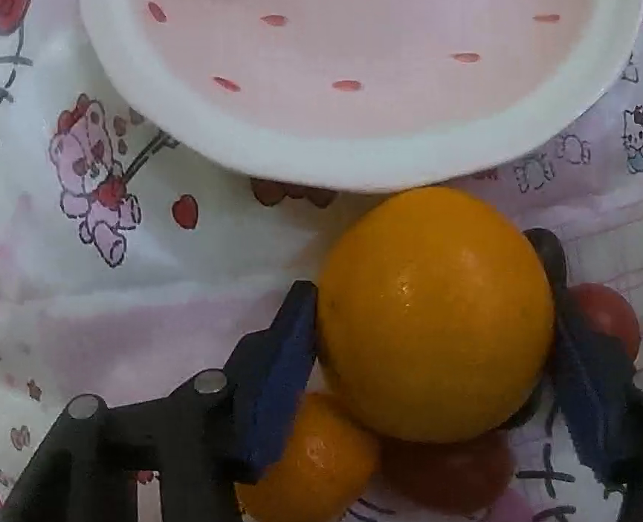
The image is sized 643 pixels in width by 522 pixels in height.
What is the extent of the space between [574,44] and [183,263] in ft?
0.46

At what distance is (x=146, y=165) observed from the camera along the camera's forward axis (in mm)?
134

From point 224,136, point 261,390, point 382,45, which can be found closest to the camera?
point 261,390

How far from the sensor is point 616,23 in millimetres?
106

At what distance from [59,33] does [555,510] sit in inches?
9.12

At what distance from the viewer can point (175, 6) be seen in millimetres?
132

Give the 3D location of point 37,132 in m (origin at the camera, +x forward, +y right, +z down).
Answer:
(0.130, -0.099, -0.036)

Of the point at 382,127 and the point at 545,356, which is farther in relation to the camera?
the point at 382,127

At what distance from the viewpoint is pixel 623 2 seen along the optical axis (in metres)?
0.11

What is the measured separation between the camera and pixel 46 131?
13.0 centimetres

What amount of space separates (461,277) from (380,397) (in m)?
0.03

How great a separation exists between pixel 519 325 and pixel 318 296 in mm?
48

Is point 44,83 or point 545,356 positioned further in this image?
point 44,83

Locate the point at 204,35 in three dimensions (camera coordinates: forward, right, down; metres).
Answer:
(0.133, -0.042, -0.070)

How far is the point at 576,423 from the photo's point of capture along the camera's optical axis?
0.08 metres

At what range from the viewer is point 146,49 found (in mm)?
121

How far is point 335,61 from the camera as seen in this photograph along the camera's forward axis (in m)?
0.14
